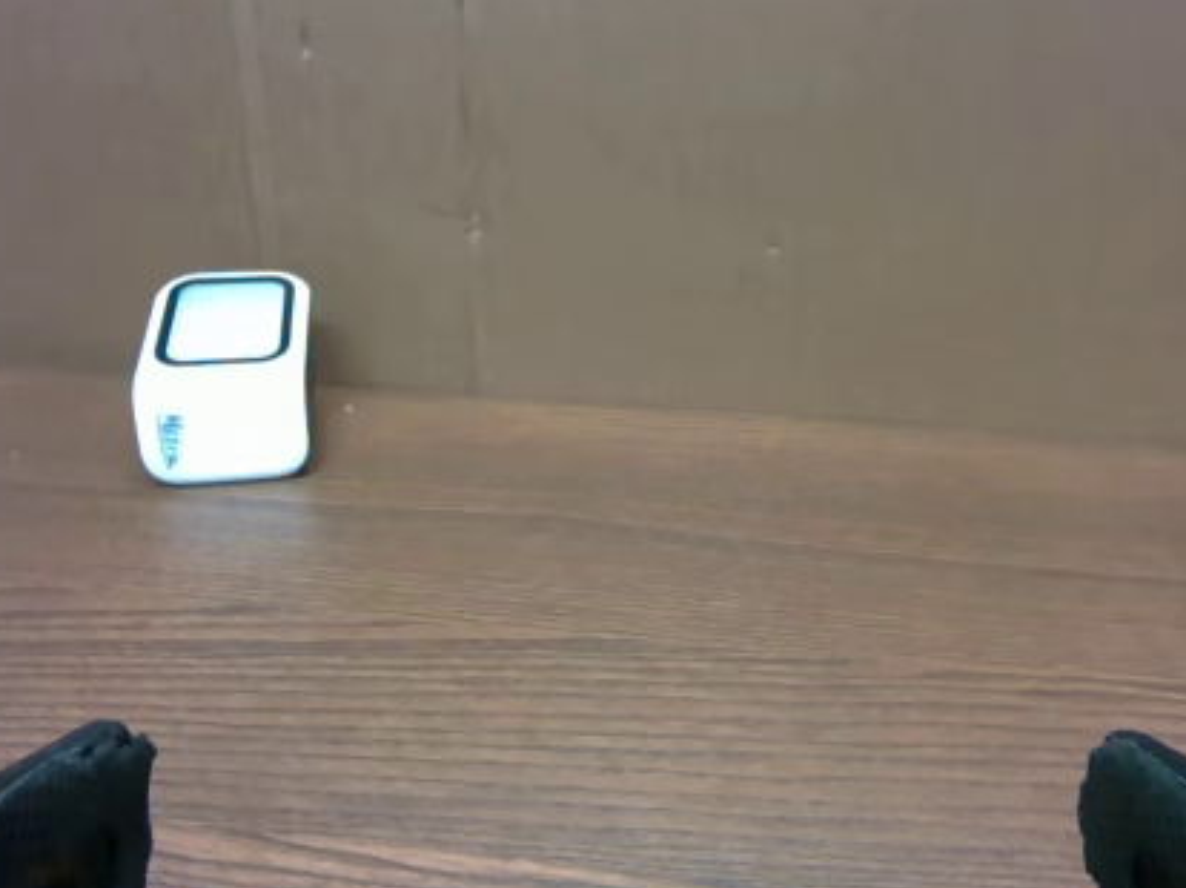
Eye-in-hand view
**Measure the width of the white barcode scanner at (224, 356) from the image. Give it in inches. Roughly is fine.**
About 4 inches across.

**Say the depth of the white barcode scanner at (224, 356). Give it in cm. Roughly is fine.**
52 centimeters from the camera.

